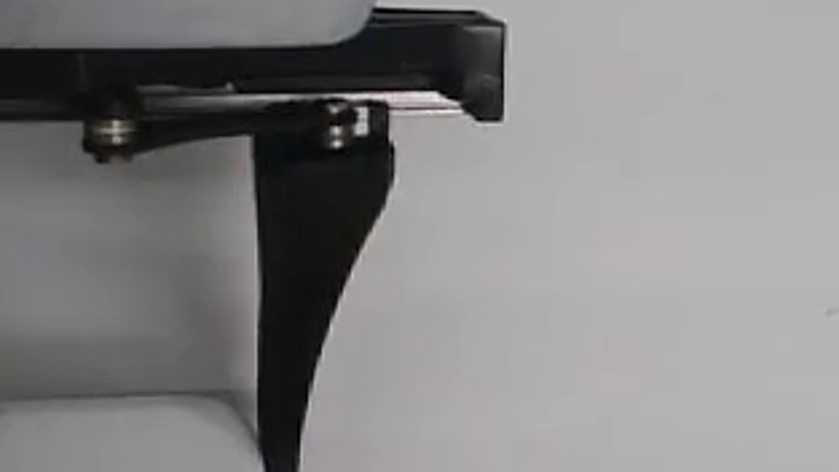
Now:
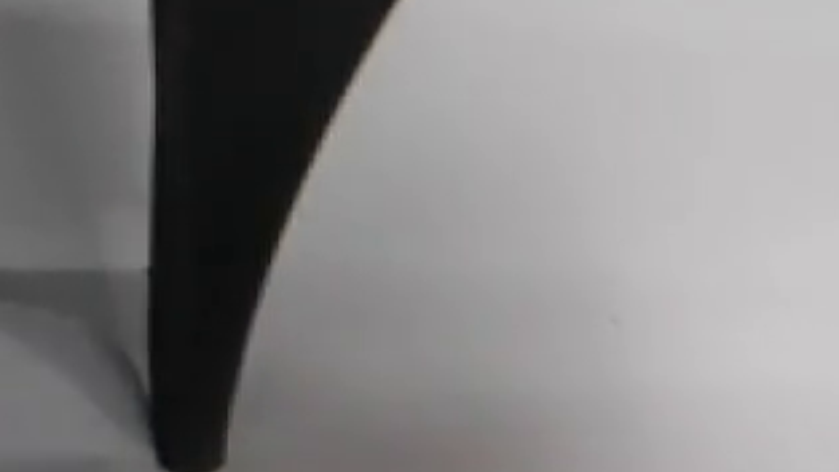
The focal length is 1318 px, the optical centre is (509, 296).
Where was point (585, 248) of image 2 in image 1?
[464, 398]
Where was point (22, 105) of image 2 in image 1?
[163, 340]
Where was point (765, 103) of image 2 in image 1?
[566, 314]
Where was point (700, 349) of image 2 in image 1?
[531, 449]
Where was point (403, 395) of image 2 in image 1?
out of view
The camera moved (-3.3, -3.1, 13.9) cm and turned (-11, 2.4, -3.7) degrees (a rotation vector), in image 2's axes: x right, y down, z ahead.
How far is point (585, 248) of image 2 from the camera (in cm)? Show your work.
In image 1: (464, 398)
Lens distortion: small
With the camera's turn undone = (464, 398) rotated by (11, -2.4, 3.7) degrees = (410, 139)
Disparity in x = 410 - 585 = -175 px
Pixels from centre = 410 - 509 = -99 px
Depth = (focal length · move right - pixels from centre · move ahead) / disparity = (1318 · (-3.3) - (-99) · 13.9) / (-175) = (-4349.4 - (-1376.1)) / (-175) = -2973.3 / (-175) = 17.0 cm
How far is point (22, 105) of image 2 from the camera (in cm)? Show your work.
In image 1: (163, 340)
Lens distortion: small
With the camera's turn undone = (163, 340) rotated by (11, -2.4, 3.7) degrees = (104, 59)
Disparity in x = 104 - 22 = 82 px
Pixels from centre = 104 - 509 = -405 px
Depth = (focal length · move right - pixels from centre · move ahead) / disparity = (1318 · (-3.3) - (-405) · 13.9) / 82 = (-4349.4 - (-5629.5)) / 82 = 1280.1 / 82 = 15.6 cm
